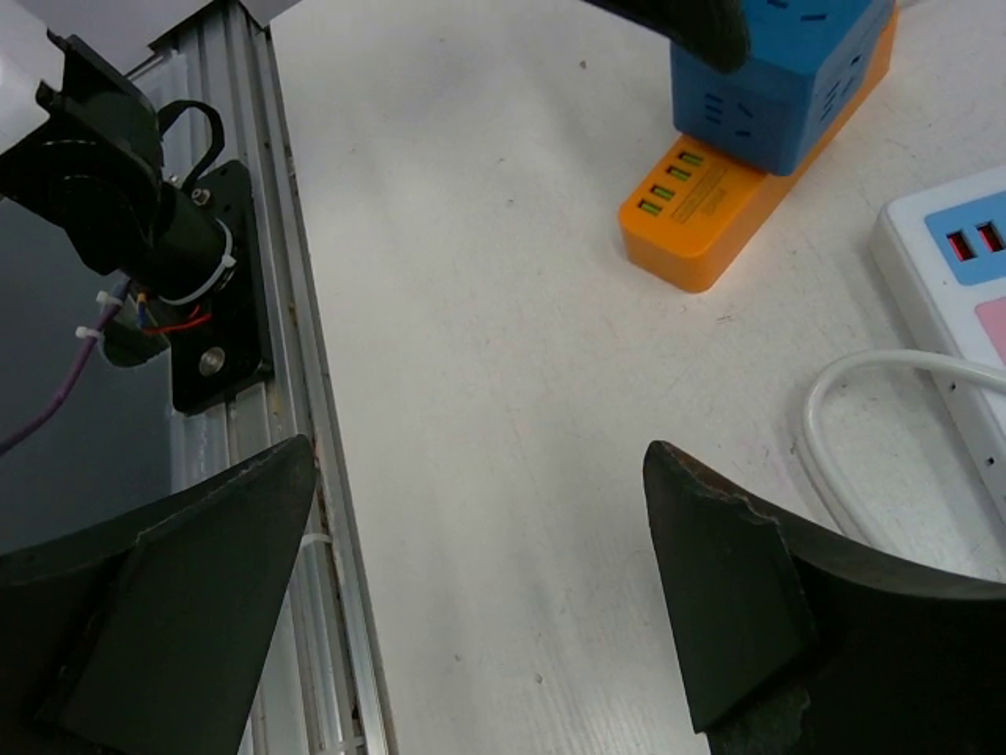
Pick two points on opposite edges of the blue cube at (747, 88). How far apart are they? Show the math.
Actual span ≈ 7.2 cm
Edge pixels: (673, 88), (857, 88)
Span in pixels = 857 − 673 = 184 px
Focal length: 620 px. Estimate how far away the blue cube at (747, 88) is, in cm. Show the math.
Depth = focal length × actual span / span in pixels = 620 × 7.2 / 184 = 24.3 cm
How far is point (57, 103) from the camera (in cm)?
28.1
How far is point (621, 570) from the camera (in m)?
0.257
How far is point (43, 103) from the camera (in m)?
0.276
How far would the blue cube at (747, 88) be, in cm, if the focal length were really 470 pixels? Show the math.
Depth = focal length × actual span / span in pixels = 470 × 7.2 / 184 = 18.4 cm
